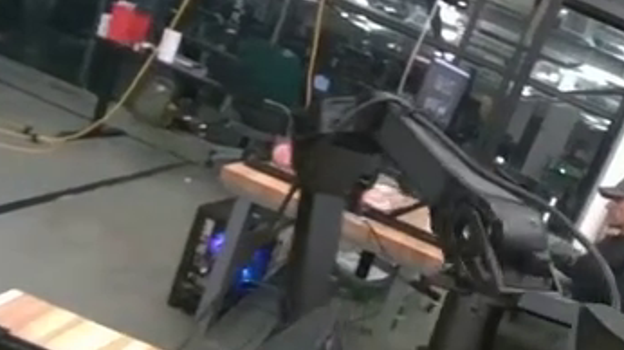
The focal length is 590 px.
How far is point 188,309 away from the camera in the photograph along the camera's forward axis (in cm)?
270.6

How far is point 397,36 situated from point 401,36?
0.092ft

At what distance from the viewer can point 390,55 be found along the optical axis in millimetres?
4586

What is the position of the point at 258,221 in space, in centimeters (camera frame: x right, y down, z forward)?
(-18.7, 17.3, 221.9)

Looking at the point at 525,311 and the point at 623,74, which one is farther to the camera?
the point at 623,74

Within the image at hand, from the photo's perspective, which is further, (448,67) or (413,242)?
(448,67)

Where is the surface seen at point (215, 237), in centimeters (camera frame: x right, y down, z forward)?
(-40.4, 27.3, 262.2)

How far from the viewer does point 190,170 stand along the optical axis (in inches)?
192.05

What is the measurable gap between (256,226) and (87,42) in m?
3.675

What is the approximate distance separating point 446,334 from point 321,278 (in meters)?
0.219

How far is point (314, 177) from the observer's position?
1.981ft

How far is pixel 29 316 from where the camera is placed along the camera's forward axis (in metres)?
0.832

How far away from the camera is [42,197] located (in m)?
3.481

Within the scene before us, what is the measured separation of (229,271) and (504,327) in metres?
1.774

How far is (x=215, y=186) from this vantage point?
4713 millimetres

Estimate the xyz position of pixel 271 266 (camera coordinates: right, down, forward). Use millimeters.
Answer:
(-187, 445, 2894)

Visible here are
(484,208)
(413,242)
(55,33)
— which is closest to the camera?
(484,208)

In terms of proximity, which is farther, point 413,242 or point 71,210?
point 71,210

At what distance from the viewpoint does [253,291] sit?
276.8cm

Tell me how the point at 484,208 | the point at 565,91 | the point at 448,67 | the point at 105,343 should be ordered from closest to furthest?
the point at 484,208, the point at 105,343, the point at 448,67, the point at 565,91

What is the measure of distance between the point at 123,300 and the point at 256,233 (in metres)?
0.778

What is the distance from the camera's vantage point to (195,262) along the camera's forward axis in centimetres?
264.0

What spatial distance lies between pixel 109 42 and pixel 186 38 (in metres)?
0.553
